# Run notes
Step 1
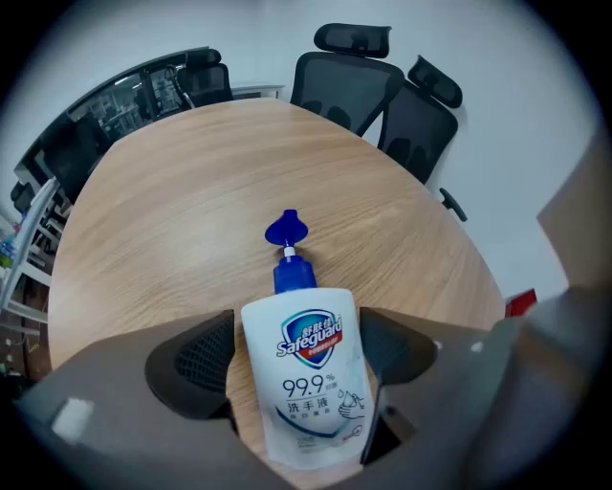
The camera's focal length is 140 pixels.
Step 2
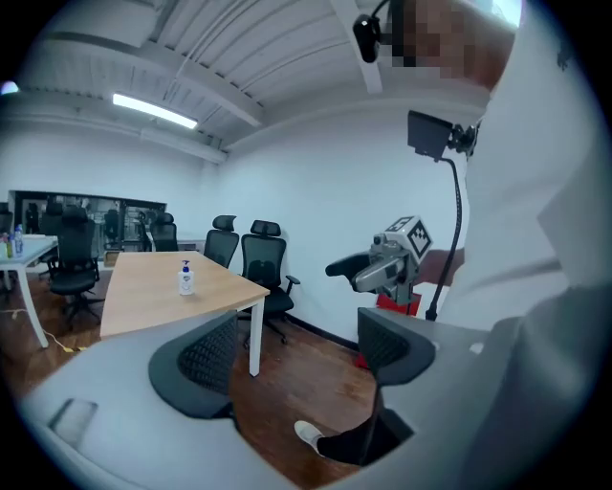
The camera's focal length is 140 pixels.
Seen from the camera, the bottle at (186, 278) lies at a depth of 0.528 meters.
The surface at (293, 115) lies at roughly 1.423 meters from the camera.
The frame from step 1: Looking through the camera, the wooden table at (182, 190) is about 0.109 meters away.
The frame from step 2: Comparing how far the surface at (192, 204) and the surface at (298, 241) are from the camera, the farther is the surface at (192, 204).
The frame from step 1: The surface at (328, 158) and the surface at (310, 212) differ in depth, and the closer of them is the surface at (310, 212).
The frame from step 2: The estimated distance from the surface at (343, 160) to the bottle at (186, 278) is 1.486 meters.
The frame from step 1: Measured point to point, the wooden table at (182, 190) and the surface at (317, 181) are 0.138 meters apart.
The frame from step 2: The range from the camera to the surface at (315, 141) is 1.389 meters.
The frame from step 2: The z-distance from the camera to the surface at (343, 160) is 1.241 meters.
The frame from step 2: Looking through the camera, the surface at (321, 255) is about 1.383 meters away.
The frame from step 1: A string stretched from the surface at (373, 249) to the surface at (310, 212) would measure 0.065 meters.
